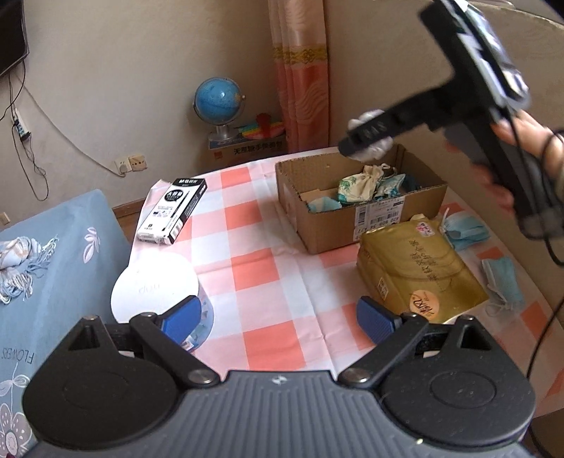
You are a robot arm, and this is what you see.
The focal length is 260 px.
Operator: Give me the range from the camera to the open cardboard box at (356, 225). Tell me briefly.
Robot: About 0.325 m from the camera.
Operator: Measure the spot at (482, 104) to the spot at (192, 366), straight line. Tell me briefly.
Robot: My estimate is 0.190 m.
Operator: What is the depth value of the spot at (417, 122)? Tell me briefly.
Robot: 0.147 m from the camera.
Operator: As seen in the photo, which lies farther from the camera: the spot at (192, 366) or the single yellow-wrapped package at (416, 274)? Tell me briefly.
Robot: It would be the single yellow-wrapped package at (416, 274).
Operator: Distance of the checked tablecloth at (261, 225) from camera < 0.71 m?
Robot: yep
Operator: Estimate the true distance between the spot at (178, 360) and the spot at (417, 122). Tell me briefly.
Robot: ~0.184 m
